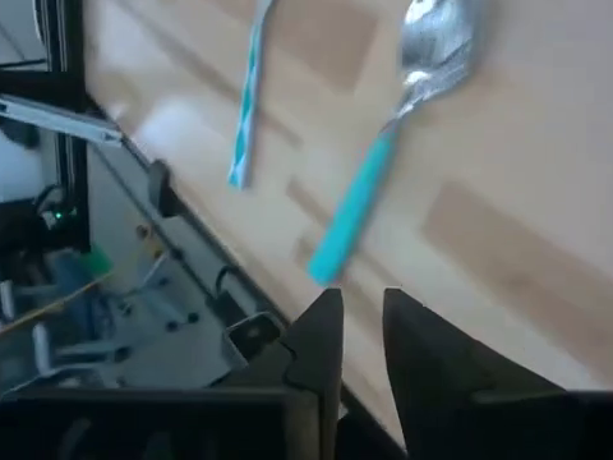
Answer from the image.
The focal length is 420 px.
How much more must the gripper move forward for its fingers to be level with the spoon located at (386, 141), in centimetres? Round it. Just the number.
13
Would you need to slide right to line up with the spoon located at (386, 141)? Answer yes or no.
Yes
